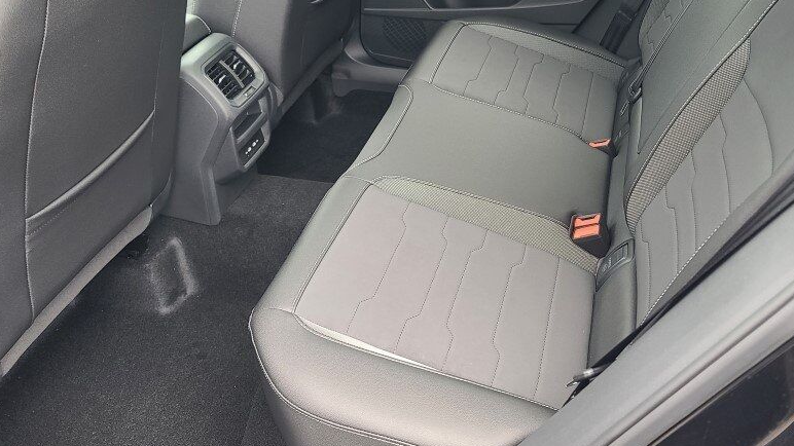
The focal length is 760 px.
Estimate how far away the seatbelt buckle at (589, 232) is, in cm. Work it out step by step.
Endpoints: (597, 212), (597, 258)
True span ≈ 7.3 cm
Span in pixels = 258 − 212 = 46 px
Depth = focal length × true span / span in pixels = 760 × 7.3 / 46 = 120.6 cm
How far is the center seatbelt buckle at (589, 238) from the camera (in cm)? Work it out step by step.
Endpoints: (597, 212), (597, 258)
True span ≈ 7.3 cm
Span in pixels = 258 − 212 = 46 px
Depth = focal length × true span / span in pixels = 760 × 7.3 / 46 = 120.6 cm
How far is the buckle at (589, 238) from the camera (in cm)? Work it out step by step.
Endpoints: (597, 212), (597, 258)
True span ≈ 7.3 cm
Span in pixels = 258 − 212 = 46 px
Depth = focal length × true span / span in pixels = 760 × 7.3 / 46 = 120.6 cm
